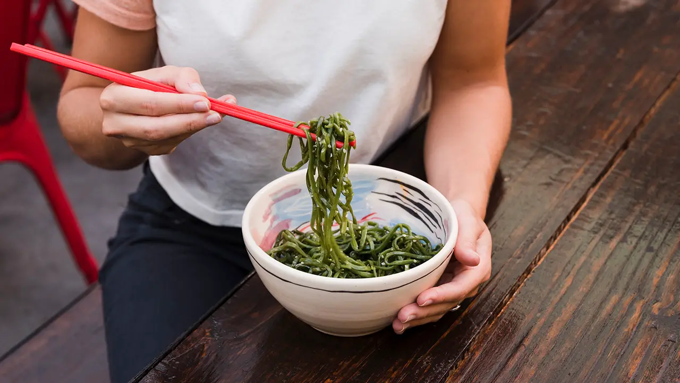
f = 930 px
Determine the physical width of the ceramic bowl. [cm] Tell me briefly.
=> 13.9cm wide.
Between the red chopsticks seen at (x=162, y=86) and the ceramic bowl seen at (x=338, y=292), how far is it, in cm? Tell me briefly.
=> About 19.1cm, straight-line.
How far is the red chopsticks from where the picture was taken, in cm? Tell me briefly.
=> Maybe 64.3cm.
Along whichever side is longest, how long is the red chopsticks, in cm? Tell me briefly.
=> 23.9cm or so.
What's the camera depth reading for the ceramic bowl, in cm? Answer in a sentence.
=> I'd estimate 58.7cm.
